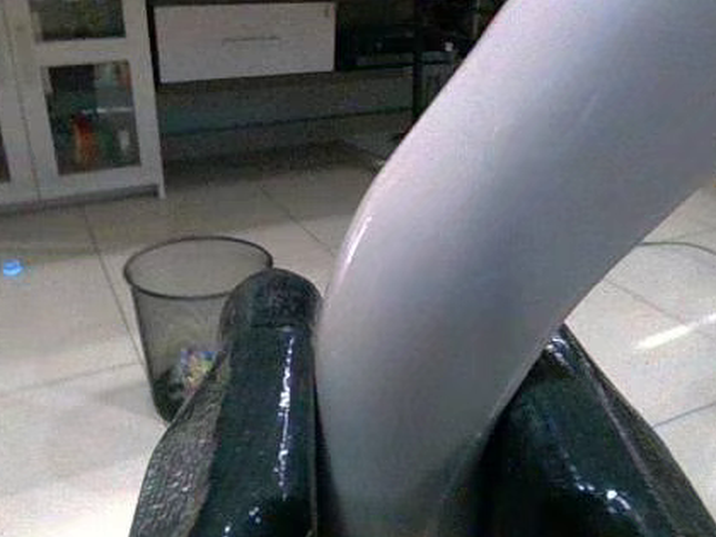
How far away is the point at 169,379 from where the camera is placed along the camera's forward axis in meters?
1.014

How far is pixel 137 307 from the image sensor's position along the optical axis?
0.991 m

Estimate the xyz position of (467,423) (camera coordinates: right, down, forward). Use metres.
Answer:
(0.010, 0.014, 0.064)

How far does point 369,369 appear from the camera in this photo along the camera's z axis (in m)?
0.064

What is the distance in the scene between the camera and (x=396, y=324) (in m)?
0.063

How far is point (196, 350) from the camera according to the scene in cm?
99.0

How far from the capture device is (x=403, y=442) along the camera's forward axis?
6.5cm

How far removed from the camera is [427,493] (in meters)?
0.068

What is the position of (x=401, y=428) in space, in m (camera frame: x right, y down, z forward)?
(0.004, 0.015, 0.065)

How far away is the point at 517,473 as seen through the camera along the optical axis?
0.062 meters

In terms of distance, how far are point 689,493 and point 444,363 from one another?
0.98 inches

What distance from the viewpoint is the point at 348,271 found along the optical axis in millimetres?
67

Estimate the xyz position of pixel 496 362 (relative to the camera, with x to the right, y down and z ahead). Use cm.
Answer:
(1.2, 0.8, 6.2)

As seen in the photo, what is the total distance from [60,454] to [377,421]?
1048 millimetres
